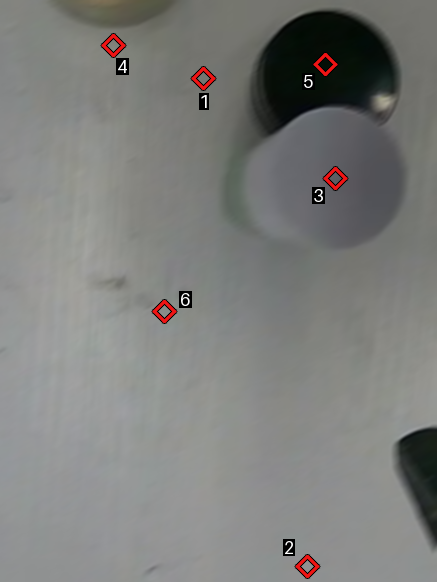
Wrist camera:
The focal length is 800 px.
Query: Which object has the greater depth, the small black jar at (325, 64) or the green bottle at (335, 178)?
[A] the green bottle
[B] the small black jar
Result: B
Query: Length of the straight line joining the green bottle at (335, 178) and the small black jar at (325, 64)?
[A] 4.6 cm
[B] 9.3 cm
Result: B
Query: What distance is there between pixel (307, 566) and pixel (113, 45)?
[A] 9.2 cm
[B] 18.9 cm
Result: B
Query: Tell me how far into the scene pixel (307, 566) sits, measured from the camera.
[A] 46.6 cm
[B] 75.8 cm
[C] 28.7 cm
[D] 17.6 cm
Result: C
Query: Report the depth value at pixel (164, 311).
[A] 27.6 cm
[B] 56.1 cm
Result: A
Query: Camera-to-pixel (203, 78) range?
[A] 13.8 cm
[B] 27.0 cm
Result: B
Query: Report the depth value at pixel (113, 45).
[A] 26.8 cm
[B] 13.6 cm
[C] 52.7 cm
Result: A
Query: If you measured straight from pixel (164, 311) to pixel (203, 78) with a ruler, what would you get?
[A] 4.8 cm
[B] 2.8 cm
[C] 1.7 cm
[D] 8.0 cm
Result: D
